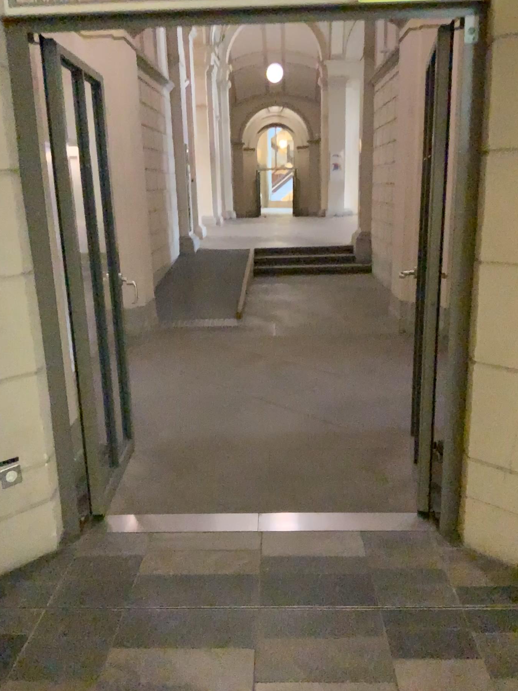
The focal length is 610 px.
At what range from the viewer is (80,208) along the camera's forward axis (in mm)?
2890

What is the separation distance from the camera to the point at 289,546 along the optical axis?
2.67 m

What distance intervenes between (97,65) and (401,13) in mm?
3322

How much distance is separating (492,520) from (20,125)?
97.3 inches

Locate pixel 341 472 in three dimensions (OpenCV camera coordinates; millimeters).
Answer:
(448, 690, 3339)

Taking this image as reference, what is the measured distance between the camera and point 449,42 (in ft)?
7.56

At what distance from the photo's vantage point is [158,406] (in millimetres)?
4399

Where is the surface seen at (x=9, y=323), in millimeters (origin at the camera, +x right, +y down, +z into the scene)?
(-992, -89, 2413)

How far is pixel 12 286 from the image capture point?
7.88 feet

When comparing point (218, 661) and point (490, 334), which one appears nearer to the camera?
point (218, 661)

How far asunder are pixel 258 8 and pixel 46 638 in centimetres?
242

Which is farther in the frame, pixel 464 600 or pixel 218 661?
pixel 464 600

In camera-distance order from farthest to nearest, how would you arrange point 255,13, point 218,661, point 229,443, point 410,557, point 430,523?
point 229,443 > point 430,523 > point 410,557 > point 255,13 > point 218,661

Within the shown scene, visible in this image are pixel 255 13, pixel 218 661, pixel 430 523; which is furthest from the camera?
pixel 430 523

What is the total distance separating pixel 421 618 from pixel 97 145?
2.51 metres

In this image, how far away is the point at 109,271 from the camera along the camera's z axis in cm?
319

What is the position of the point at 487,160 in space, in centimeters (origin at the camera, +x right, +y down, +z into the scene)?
(85, -69, 226)

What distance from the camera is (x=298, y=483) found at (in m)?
3.23

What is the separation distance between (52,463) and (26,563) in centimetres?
42

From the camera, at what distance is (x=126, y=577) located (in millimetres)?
2496

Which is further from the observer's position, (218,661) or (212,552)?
(212,552)

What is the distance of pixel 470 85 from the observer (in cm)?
226

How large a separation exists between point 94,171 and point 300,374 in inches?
98.8
